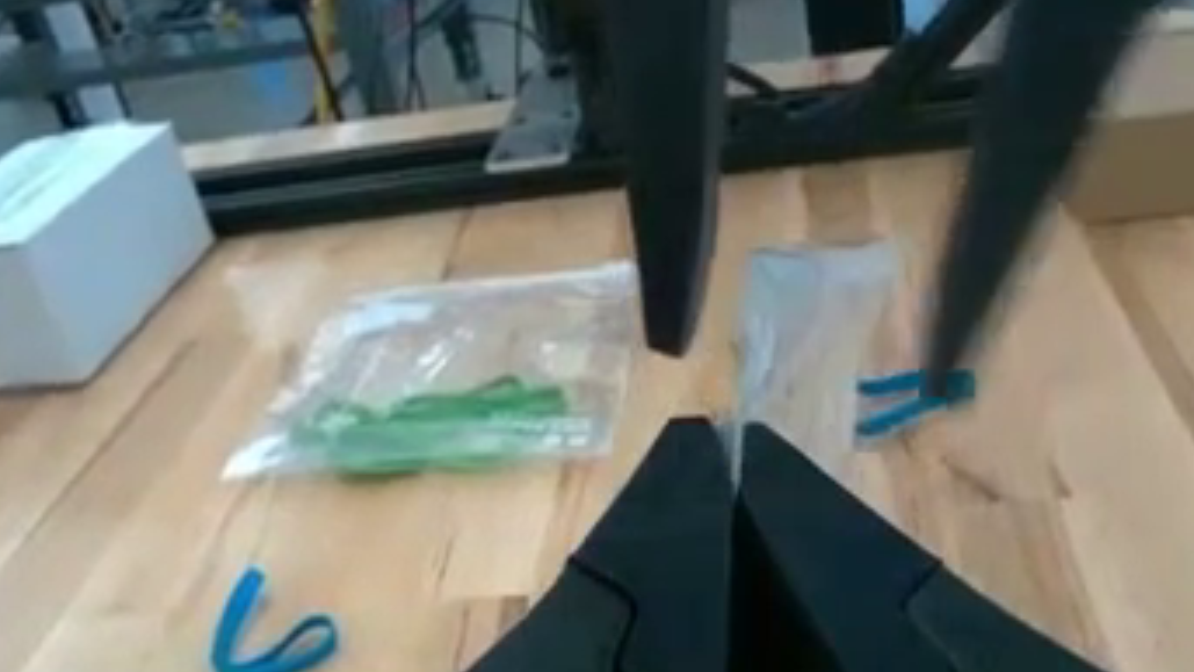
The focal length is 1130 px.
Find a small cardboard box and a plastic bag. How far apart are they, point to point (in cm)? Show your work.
Small cardboard box: at (29, 269), depth ≈ 52.9 cm
Plastic bag: at (461, 374), depth ≈ 49.9 cm
Gap across the image ≈ 21.4 cm
Depth gap = 52.9 − 49.9 = 3.0 cm
Straight-line distance = √(gap across the image² + depth gap²) = √(21.4² + 3.0²) = 21.6 cm
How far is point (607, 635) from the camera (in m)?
0.064
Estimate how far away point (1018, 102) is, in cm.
11.8
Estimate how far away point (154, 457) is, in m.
0.490
